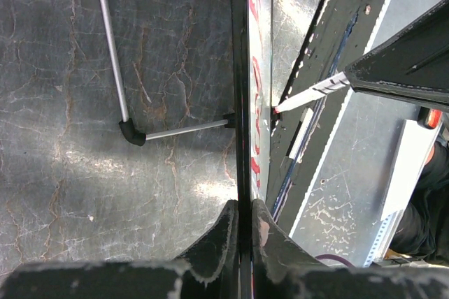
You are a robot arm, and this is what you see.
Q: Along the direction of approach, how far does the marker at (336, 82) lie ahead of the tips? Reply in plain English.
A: Estimated 9.4 centimeters.
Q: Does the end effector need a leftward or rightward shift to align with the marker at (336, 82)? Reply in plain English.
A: My answer: right.
